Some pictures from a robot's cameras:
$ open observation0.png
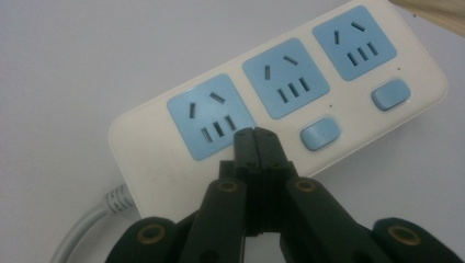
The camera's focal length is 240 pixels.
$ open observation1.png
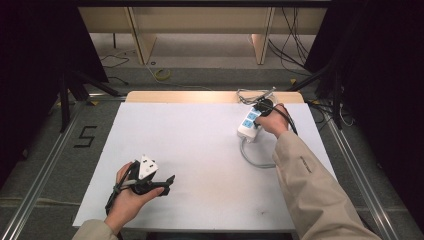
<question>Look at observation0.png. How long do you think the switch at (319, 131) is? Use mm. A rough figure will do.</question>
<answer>roughly 18mm</answer>
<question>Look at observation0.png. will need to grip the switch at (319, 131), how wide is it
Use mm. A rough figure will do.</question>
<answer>roughly 12mm</answer>
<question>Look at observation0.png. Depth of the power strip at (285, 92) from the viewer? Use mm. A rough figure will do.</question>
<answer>roughly 118mm</answer>
